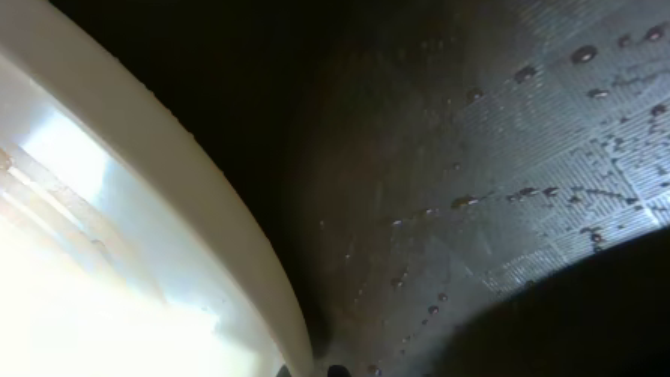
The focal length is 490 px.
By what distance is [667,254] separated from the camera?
0.070 meters

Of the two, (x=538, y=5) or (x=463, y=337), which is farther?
(x=463, y=337)

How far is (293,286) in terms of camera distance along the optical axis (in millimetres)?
90

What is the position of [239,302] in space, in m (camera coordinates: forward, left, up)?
(0.086, 0.017, -0.021)

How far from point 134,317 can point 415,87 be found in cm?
7.4

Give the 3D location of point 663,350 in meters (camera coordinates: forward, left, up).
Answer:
(0.082, -0.055, -0.027)

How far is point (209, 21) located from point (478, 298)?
2.35 inches

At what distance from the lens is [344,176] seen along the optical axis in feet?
0.237

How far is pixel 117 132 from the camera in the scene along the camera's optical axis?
64 mm

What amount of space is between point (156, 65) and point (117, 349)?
0.071 meters

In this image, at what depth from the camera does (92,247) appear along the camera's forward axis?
8.6 centimetres

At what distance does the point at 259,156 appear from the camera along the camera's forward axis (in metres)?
0.073

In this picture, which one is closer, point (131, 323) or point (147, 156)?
point (147, 156)

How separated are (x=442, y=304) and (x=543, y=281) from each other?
17 millimetres

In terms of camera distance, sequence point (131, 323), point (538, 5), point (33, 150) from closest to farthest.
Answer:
point (538, 5) < point (33, 150) < point (131, 323)

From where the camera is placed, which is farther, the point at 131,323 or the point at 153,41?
the point at 131,323

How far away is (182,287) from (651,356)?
0.082 metres

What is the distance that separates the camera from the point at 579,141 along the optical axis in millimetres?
62

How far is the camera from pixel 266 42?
62mm

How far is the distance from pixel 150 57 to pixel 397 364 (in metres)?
0.074

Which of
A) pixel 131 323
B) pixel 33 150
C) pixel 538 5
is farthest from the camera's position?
pixel 131 323

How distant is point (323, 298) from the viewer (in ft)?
0.296

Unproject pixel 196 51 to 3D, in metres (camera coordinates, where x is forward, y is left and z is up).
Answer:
(0.065, 0.018, 0.018)
